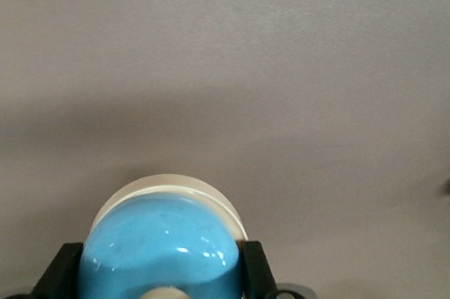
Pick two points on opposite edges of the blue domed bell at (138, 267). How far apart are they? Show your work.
Real span ≈ 5.5 cm
Edge pixels: (79, 262), (241, 277)
Span in the image = √((241 − 79)² + (277 − 262)²) = 163 px
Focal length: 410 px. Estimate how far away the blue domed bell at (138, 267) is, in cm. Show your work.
Distance from the camera = focal length × real span ÷ span in the image = 410 × 5.5 ÷ 163 = 13.8 cm
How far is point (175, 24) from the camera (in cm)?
22.4
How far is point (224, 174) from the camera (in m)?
0.24
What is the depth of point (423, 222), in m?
0.24
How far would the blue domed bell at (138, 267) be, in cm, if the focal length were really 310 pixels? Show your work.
Distance from the camera = focal length × real span ÷ span in the image = 310 × 5.5 ÷ 163 = 10.5 cm
